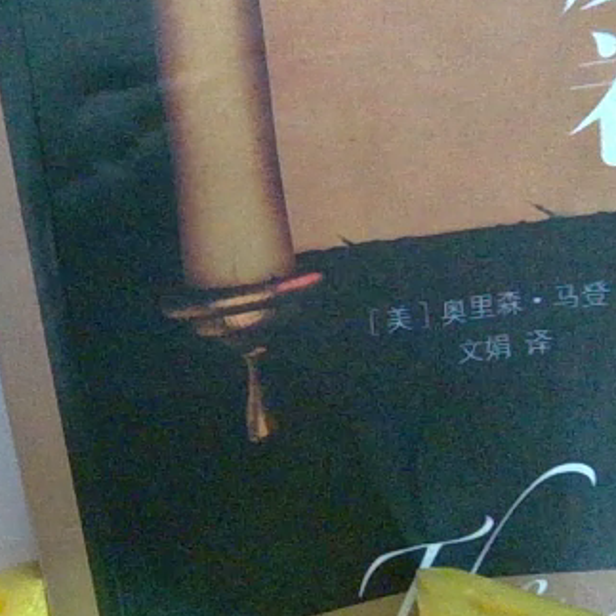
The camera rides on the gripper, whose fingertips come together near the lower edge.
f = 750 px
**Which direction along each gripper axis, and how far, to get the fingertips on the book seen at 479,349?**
2.6 cm right, 3.4 cm up and 0.5 cm forward

